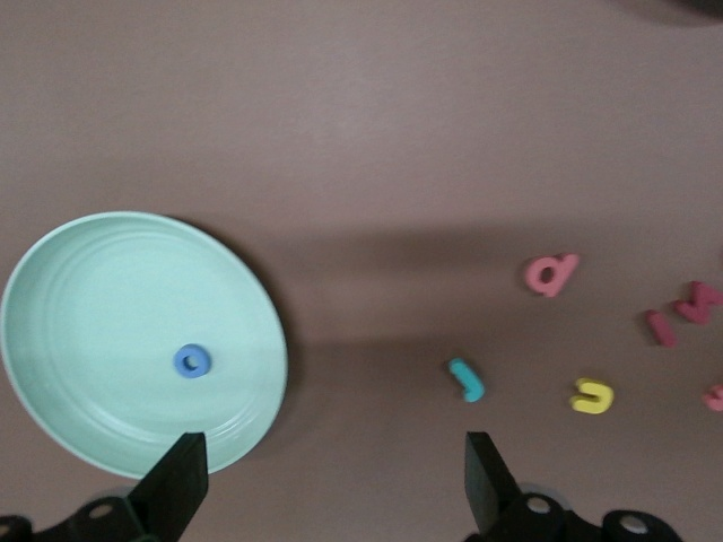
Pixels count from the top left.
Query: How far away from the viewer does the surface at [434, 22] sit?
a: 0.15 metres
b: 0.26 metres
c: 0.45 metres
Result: b: 0.26 metres
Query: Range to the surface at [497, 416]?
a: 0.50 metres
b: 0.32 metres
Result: b: 0.32 metres
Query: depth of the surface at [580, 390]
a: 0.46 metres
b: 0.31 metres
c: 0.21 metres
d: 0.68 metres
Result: b: 0.31 metres
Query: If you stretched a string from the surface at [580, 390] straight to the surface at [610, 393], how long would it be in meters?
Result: 0.02 metres
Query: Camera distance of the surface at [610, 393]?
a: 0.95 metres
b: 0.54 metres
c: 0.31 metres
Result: c: 0.31 metres
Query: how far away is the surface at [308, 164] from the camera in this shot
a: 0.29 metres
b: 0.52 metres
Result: a: 0.29 metres
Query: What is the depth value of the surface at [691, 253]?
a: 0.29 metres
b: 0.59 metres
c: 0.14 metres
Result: a: 0.29 metres
